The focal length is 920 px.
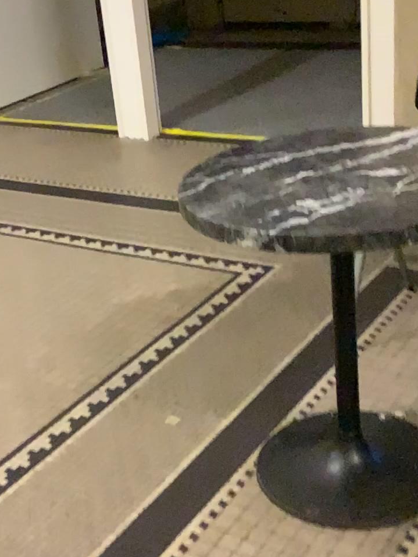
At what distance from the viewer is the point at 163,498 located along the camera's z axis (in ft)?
6.85

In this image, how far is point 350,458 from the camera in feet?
6.95

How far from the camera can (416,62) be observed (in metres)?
3.08

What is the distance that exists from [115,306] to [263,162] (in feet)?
4.01

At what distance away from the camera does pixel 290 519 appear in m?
1.97

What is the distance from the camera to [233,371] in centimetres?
255

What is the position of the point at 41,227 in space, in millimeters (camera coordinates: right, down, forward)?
(-673, -205, 3692)

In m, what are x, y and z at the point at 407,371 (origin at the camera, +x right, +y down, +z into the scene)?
(0.52, 0.25, 2.46)

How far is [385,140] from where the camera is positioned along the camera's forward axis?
191cm

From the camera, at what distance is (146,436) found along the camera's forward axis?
2.31 metres

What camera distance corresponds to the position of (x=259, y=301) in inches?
114

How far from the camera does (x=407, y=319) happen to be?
2.73m

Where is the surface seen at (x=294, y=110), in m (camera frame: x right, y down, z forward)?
(0.45, -0.88, 4.85)
